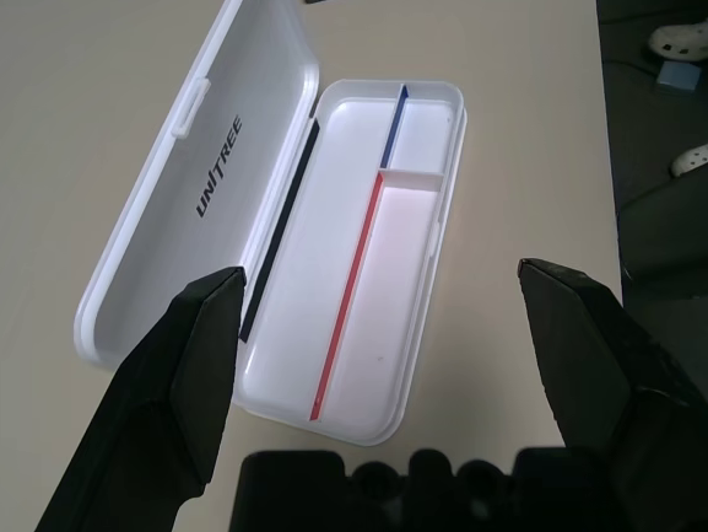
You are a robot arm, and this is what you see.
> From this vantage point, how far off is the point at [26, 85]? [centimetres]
37.2 cm.
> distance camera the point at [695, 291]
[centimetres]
41.9 cm.
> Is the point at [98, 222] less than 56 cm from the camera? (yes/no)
Yes.
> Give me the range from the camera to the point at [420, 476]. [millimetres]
64 mm.
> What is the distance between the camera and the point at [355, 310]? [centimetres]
24.3 cm.
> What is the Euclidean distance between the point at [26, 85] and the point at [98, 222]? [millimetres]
166 mm.
